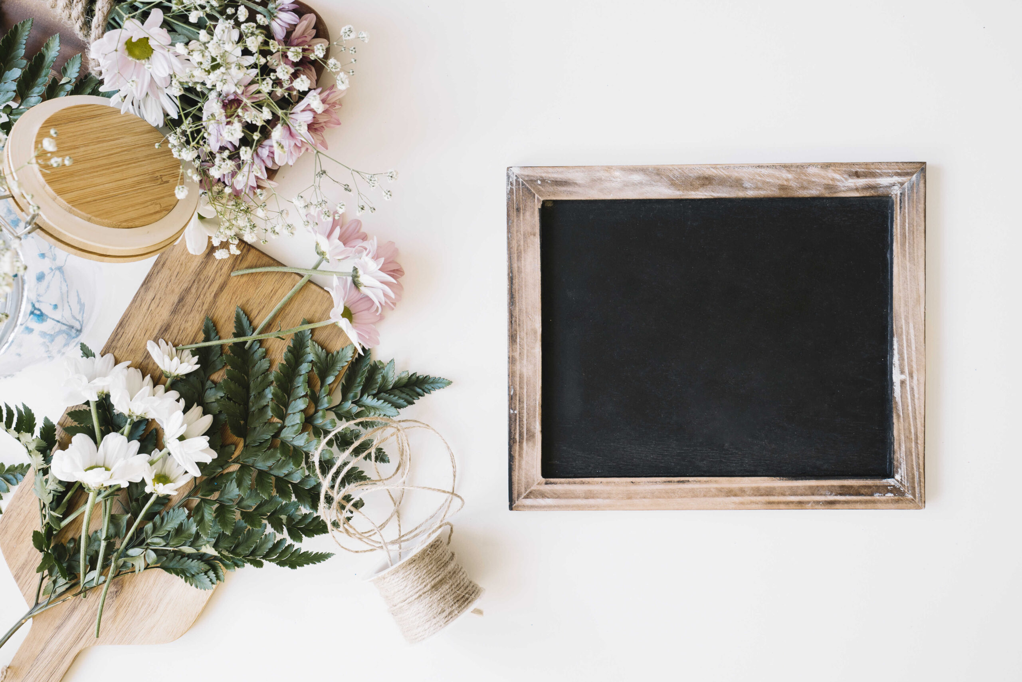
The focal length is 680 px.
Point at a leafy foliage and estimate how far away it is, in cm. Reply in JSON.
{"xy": [241, 472], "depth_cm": 45.4}
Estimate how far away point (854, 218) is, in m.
0.48
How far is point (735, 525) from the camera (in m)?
0.50
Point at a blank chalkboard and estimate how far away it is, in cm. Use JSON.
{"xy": [716, 337], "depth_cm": 48.4}
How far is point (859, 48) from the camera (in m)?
0.48
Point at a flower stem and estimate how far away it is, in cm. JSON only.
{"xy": [260, 337], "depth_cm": 45.4}
